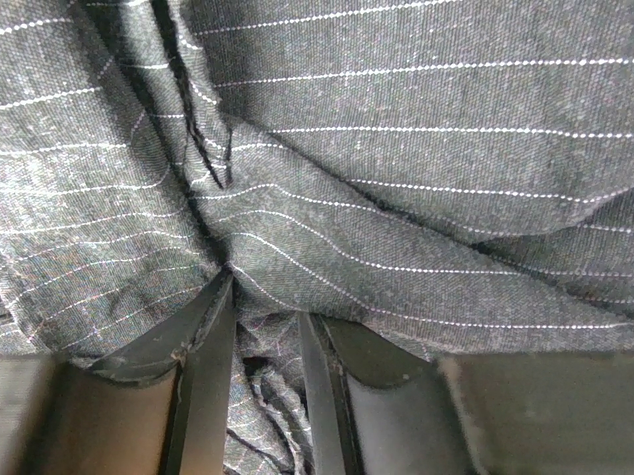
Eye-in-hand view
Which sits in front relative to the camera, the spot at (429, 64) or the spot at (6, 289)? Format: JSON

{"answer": "spot at (429, 64)"}

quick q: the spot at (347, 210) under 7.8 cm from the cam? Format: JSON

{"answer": false}

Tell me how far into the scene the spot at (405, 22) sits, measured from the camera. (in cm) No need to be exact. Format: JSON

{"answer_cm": 9}

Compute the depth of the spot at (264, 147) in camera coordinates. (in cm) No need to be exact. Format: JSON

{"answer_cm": 11}

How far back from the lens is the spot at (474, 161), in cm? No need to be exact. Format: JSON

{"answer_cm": 11}

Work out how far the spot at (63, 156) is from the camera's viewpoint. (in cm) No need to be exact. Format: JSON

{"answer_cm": 11}

